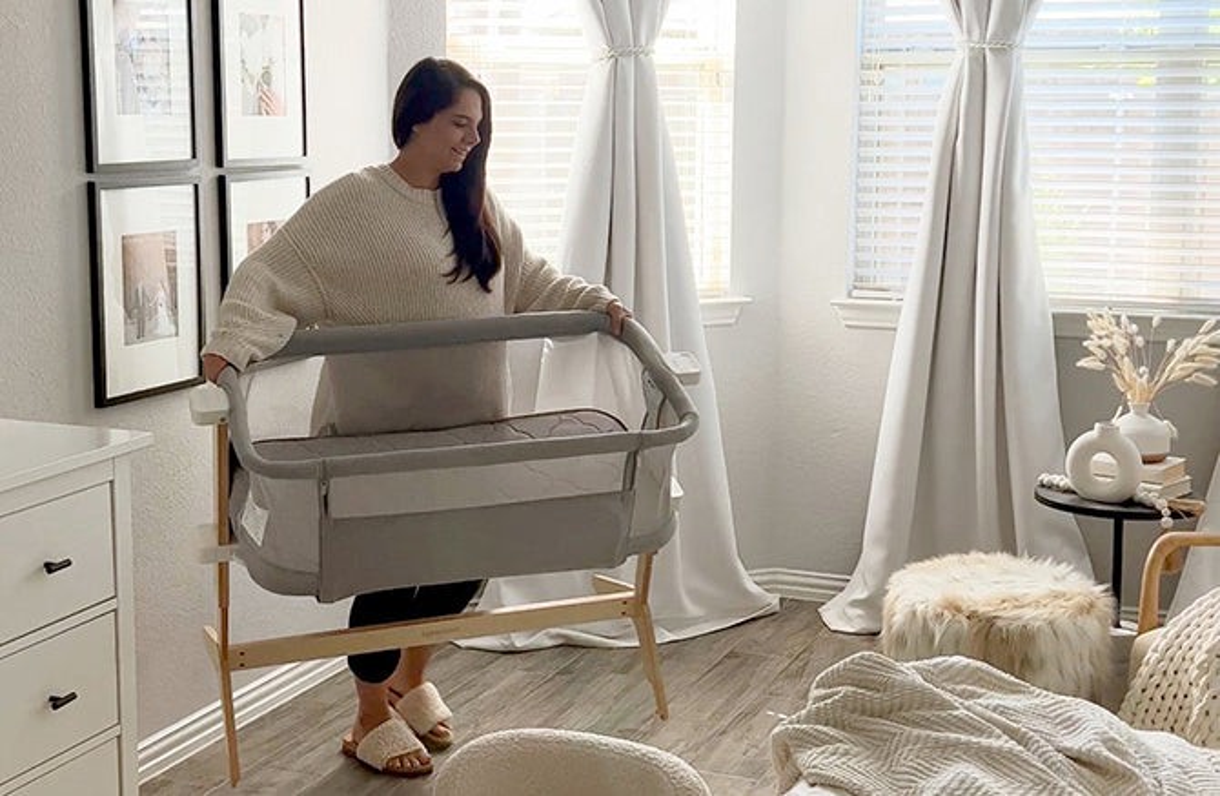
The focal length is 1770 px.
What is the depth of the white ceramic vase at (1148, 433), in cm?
396.3
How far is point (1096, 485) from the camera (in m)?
3.818
